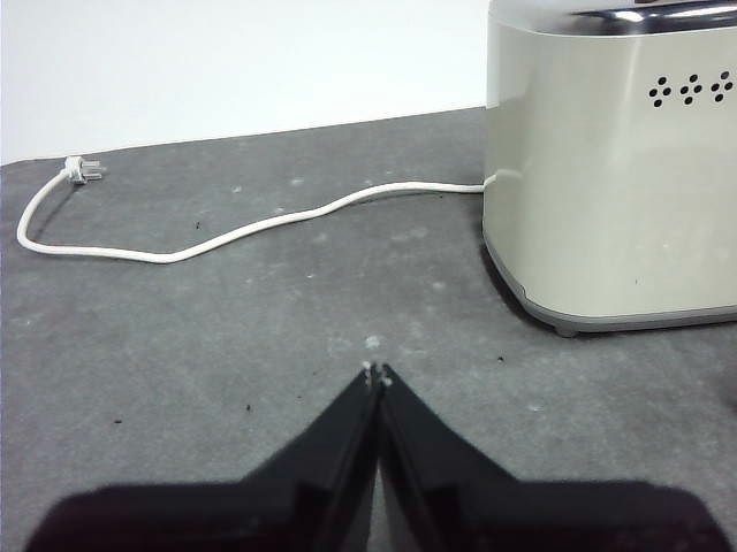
[INFO] the toaster located at (616, 173) or the point at (438, 38) farther away: the point at (438, 38)
[INFO] the grey table located at (232, 334) depth (from camera): 0.347 metres
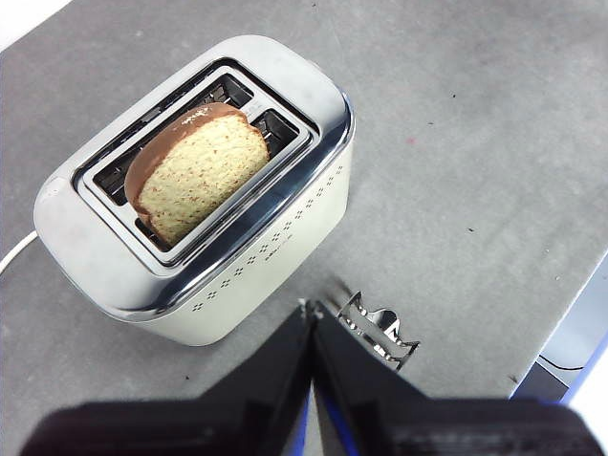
[INFO] the point at (388, 380) or the point at (559, 401) farther away: the point at (559, 401)
[INFO] the big boxy cream-beige toaster located at (275, 237) depth (from camera): 0.350 metres
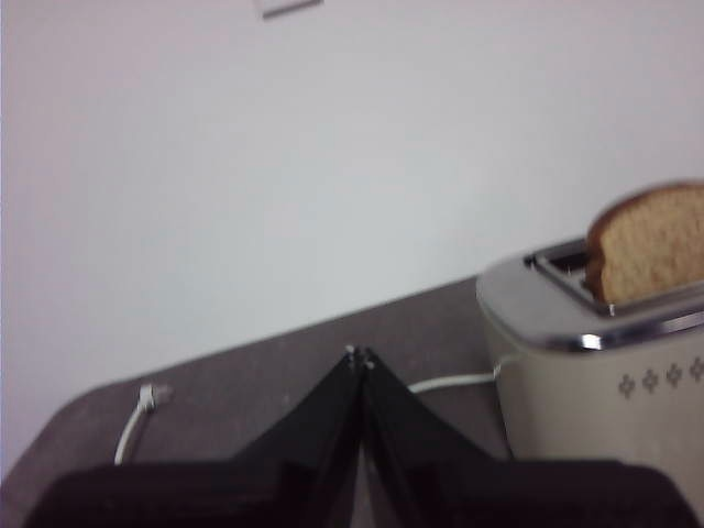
[INFO] the table located at (220, 407) depth (from camera): 0.655 metres
